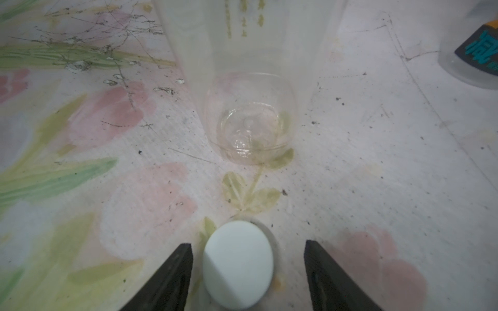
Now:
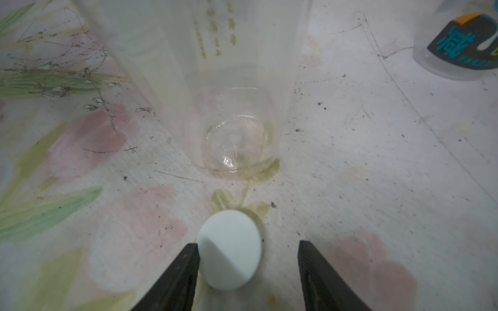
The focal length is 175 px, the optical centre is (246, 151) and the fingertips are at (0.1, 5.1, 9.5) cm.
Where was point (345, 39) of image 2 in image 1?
[368, 38]
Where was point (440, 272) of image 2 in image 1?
[453, 276]
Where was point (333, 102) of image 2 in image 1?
[351, 98]
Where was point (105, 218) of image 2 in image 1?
[118, 188]
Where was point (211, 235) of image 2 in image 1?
[220, 215]
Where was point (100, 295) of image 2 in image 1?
[108, 260]
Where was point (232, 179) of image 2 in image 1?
[245, 164]
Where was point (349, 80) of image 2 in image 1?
[370, 78]
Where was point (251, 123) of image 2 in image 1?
[267, 111]
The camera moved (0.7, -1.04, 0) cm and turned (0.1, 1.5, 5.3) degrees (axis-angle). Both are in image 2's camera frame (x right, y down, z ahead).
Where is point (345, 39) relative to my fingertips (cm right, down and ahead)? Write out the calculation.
Match in image 1: (368, 38)
Lens distortion: small
With the camera's turn undone = (368, 38) rotated by (-0.1, -1.5, -5.3) degrees = (351, 30)
Parallax in y = 30 - 39 = -9 px, too small to triangulate
Depth by eye ≈ 19.4 cm
Right of the camera ≈ 11.0 cm
Down from the camera ≈ -11.7 cm
Offset = (right, down, depth) - fingertips = (11.0, -11.7, 19.4) - (0.1, 5.1, 9.5) = (10.9, -16.8, 9.9) cm
Would the fingertips close on that exact spot? no
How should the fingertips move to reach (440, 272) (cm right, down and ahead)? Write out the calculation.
Match in image 1: (453, 276)
Lens distortion: small
With the camera's turn undone = (453, 276) rotated by (-0.1, -1.5, -5.3) degrees = (453, 254)
Parallax in y = 254 - 272 = -18 px
Pixels from centre = 254 - 151 = 103 px
Depth = (focal length × move down - pixels from centre × move ahead) / parallax = (175 × (-1.04) - 103 × 0) / (-18) = (-182 - 0) / (-18) = -182 / (-18) = 10.1 cm
Right of the camera ≈ 11.3 cm
Down from the camera ≈ 6.5 cm
Offset = (right, down, depth) - fingertips = (11.3, 6.5, 10.1) - (0.1, 5.1, 9.5) = (11.2, 1.4, 0.6) cm
Would the fingertips close on that exact spot? no
